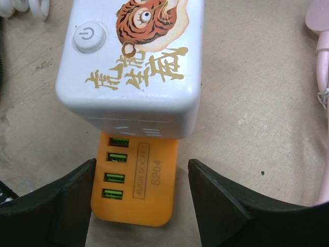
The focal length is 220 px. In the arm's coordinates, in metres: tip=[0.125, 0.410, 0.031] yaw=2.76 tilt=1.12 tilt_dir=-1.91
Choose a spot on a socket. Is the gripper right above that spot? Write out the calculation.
Socket: pixel (134, 198)
Where the gripper would land: (143, 166)
Gap right in the picture ≈ -0.003 m
Gap up in the picture ≈ -0.020 m
Picture right, in the arm's axes = (cos(yaw), sin(yaw)) = (cos(2.76), sin(2.76)) = (-0.928, 0.372)
Picture up, in the arm's axes = (-sin(yaw), cos(yaw)) = (-0.372, -0.928)
Move = gap right × picture right + gap up × picture up = -0.003 × (-0.928, 0.372) + (-0.020) × (-0.372, -0.928) = (0.010, 0.017) m
Target = tip + move = (0.125, 0.410) + (0.010, 0.017) = (0.135, 0.427) m
Distance to move = √(0.010² + 0.017²) = 0.01972 m
Lined up (within 0.02 m)? 0.01972 < 0.02, so yes
